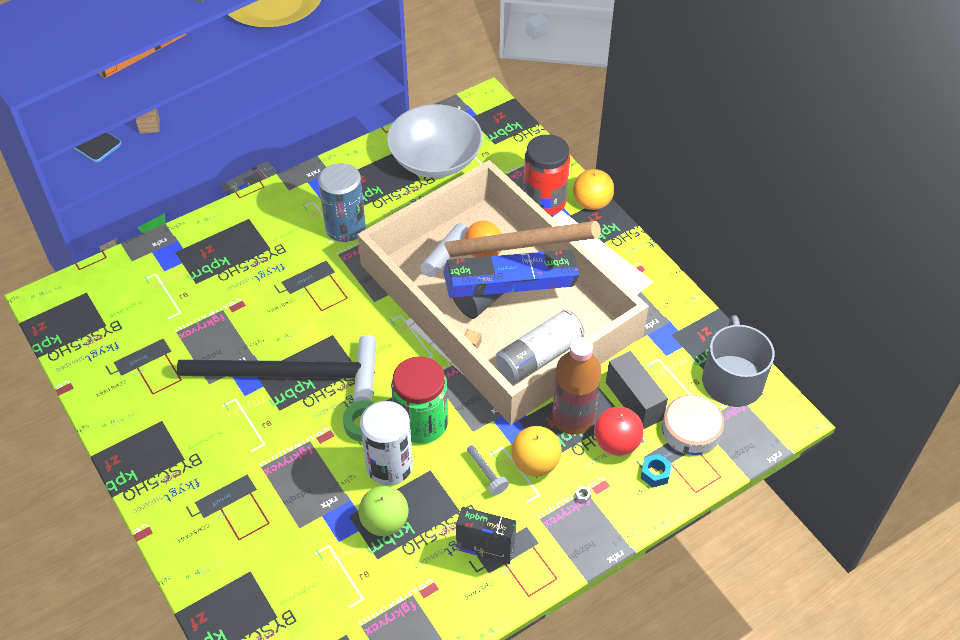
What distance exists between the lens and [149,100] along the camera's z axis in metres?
2.471

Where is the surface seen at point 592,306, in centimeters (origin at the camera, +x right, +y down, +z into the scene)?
(17.4, -2.1, 189.5)

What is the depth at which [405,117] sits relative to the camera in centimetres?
208.5

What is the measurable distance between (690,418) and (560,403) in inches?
7.43

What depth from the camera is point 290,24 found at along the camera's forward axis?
8.576 ft

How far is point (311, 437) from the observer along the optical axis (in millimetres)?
1755

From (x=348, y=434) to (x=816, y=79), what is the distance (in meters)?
0.899

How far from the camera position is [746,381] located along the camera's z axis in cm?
173.5

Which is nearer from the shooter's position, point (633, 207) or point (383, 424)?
point (383, 424)

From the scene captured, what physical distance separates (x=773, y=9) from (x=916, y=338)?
571 mm

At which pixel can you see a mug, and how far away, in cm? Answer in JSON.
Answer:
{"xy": [737, 358], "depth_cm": 183.6}

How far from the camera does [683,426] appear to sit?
1727 mm

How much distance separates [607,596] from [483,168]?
964mm

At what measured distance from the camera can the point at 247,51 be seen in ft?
8.404

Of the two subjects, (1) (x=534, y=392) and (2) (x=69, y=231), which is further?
(2) (x=69, y=231)

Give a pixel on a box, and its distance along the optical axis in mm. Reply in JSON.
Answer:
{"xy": [485, 535], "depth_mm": 1589}

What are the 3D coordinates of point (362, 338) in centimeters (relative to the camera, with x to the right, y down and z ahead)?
(-17.6, 2.8, 183.0)

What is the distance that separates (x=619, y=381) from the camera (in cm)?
176.3

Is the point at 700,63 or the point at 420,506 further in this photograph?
the point at 700,63
